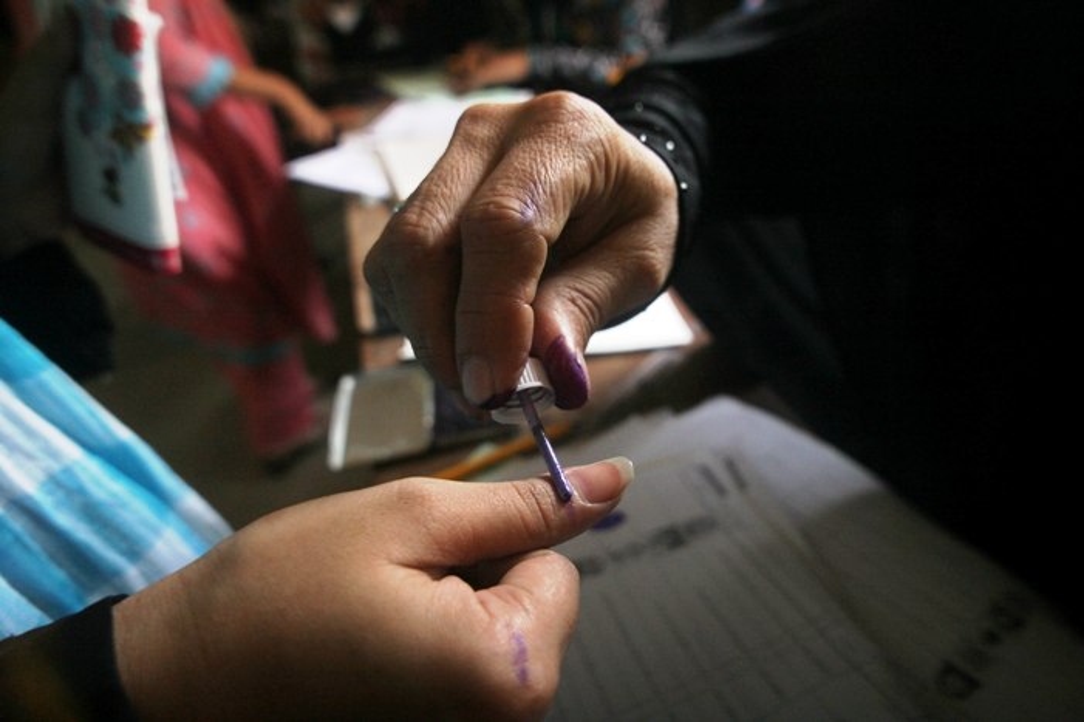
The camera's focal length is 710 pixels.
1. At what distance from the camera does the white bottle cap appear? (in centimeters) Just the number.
19.1
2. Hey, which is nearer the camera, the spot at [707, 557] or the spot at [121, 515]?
spot at [121, 515]
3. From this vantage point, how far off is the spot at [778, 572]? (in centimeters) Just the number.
22.0
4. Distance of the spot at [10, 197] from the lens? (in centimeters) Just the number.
22.5
